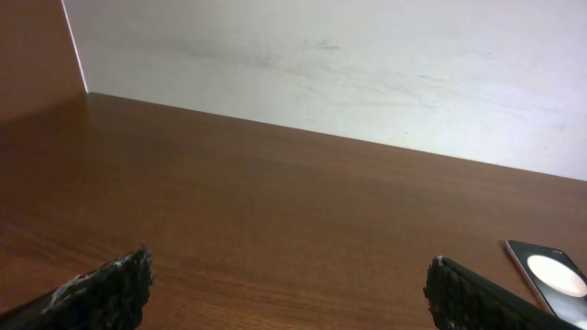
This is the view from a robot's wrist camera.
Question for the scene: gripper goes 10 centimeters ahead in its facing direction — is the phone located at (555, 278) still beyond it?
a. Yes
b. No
a
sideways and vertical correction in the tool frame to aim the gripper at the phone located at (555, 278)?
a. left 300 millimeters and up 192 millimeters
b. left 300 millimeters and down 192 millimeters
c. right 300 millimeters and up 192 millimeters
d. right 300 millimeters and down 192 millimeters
d
